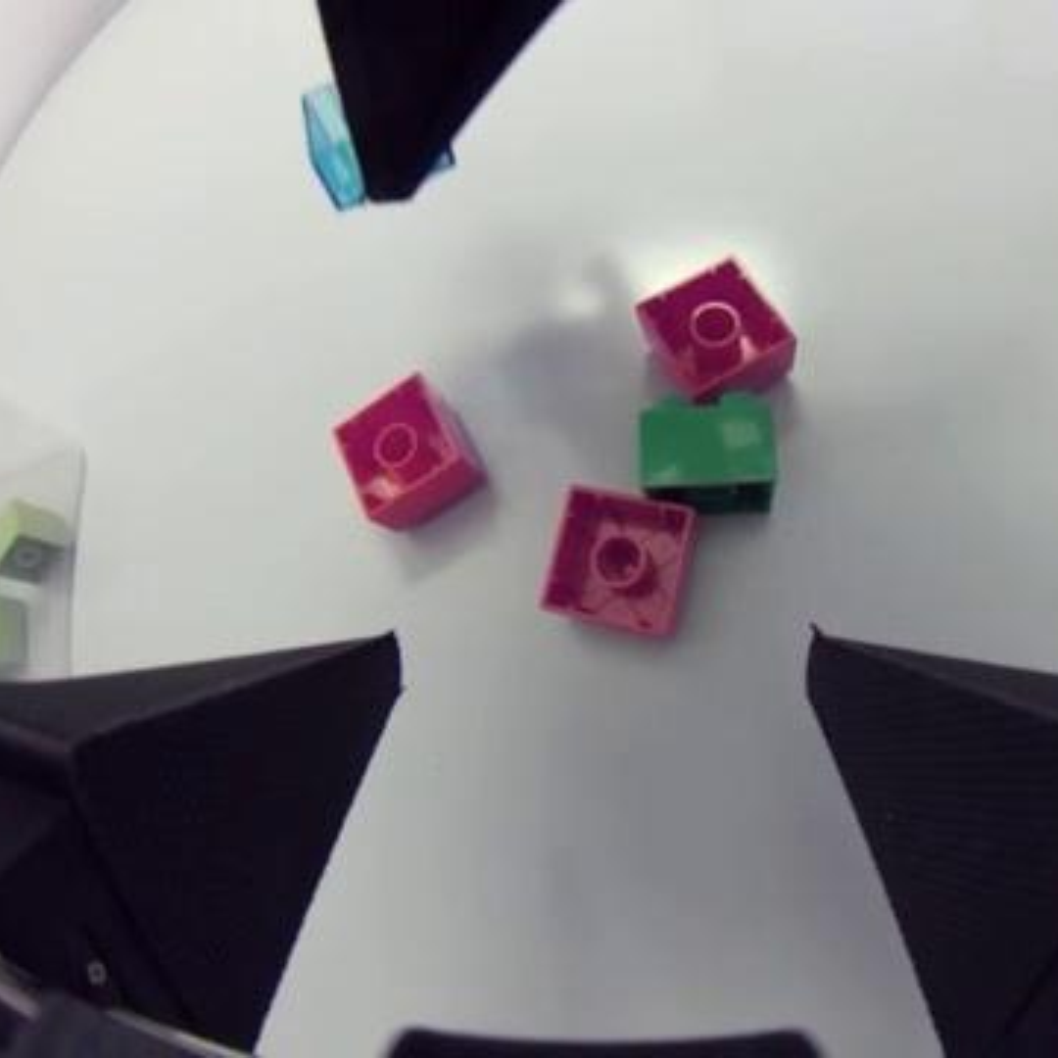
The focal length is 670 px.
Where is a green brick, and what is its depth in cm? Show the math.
Pixel: (712, 445)
Endpoints: (639, 454), (774, 454)
Apparent size = 774 − 639 = 135 px
Actual size ≈ 3.1 cm
Depth = focal length × actual size ÷ apparent size = 670 × 3.1 ÷ 135 = 15.4 cm
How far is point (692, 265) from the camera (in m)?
0.20
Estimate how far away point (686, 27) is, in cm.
23.4
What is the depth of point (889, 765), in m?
0.08
